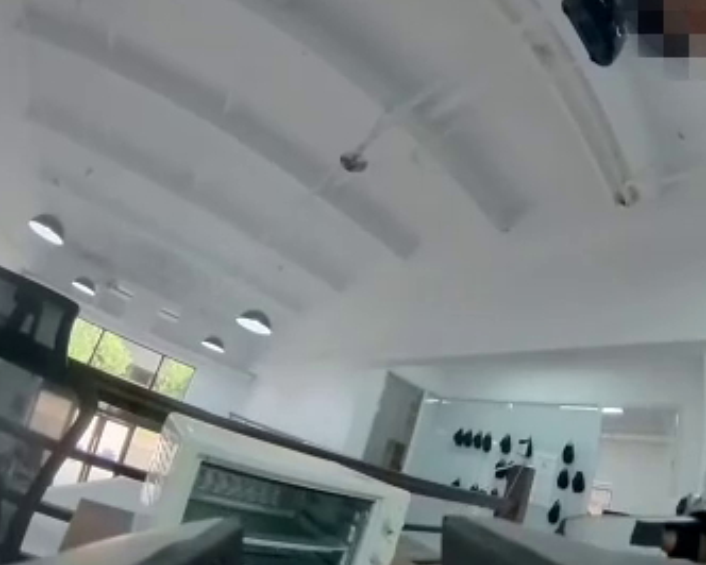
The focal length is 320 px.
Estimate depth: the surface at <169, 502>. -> 27.8 cm
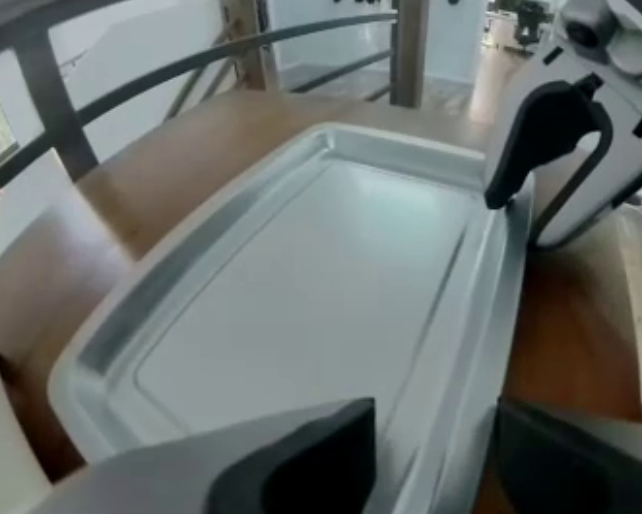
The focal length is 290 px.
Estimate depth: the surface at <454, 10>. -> 240.2 cm
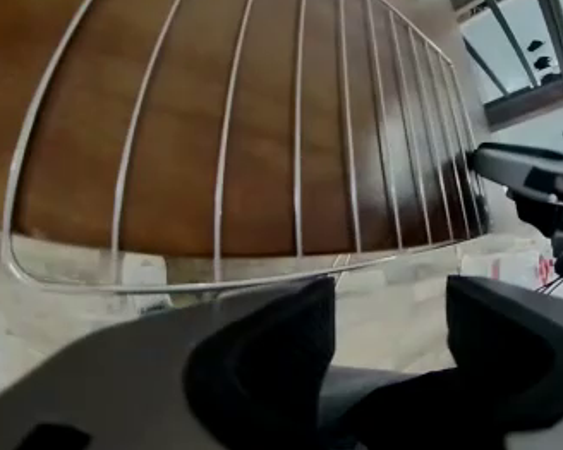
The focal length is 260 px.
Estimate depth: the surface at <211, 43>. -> 9.8 cm
